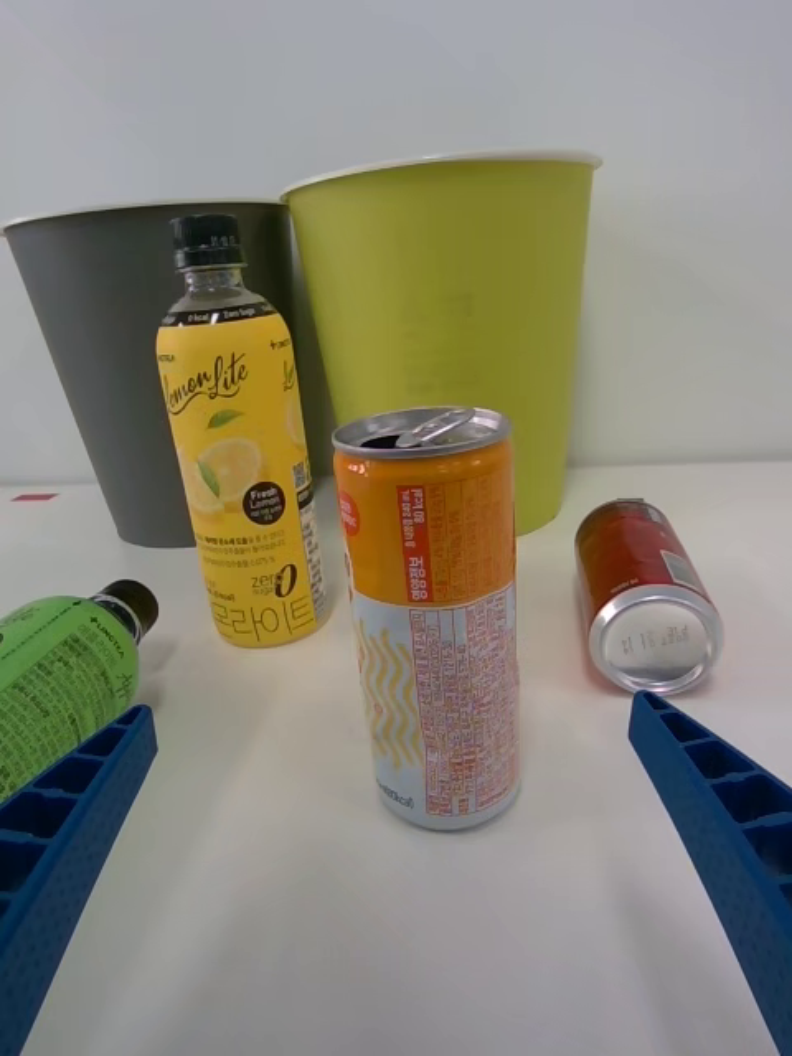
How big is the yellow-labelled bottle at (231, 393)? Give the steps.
Real span ≈ 20.3 cm
Opposite edges: (202, 215), (273, 643)
Span in pixels = √((273 − 202)² + (643 − 215)²) = 434 px
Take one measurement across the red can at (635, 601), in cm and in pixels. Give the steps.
Real span ≈ 4.9 cm
Opposite edges: (588, 626), (693, 571)
Span in pixels = √((693 − 588)² + (626 − 571)²) = 119 px
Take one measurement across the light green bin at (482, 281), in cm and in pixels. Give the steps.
Real span ≈ 17.0 cm
Opposite edges: (315, 316), (574, 345)
Span in pixels = √((574 − 315)² + (345 − 316)²) = 261 px
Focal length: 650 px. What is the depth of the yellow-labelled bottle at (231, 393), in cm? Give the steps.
Distance = focal length × real span / span in pixels = 650 × 20.3 / 434 = 30.4 cm
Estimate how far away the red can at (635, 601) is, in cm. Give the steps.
Distance = focal length × real span / span in pixels = 650 × 4.9 / 119 = 26.8 cm
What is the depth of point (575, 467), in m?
0.574
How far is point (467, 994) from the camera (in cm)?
16.8
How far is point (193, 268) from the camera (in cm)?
28.2
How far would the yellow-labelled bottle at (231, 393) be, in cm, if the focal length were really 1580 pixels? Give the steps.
Distance = focal length × real span / span in pixels = 1580 × 20.3 / 434 = 73.9 cm
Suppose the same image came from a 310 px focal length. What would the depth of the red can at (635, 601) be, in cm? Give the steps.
Distance = focal length × real span / span in pixels = 310 × 4.9 / 119 = 12.8 cm
